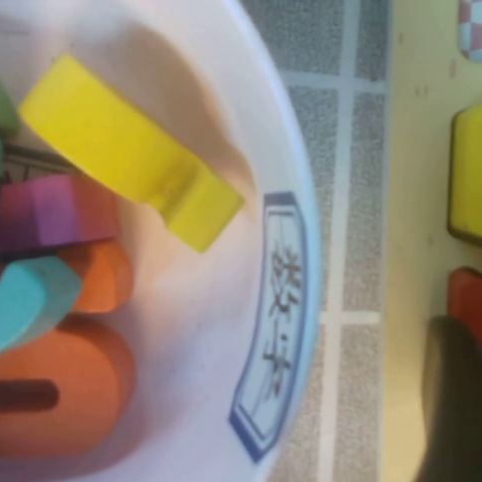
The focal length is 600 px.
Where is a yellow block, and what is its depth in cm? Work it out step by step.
Location: (106, 138)
Edges: (38, 83), (221, 228)
Apparent size = √((221 - 38)² + (228 - 83)²) = 233 px
Real size ≈ 3.6 cm
Depth = focal length × real size / apparent size = 600 × 3.6 / 233 = 9.3 cm
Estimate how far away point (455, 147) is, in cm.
11.9
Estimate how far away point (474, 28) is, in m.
0.122
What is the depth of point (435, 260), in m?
0.124
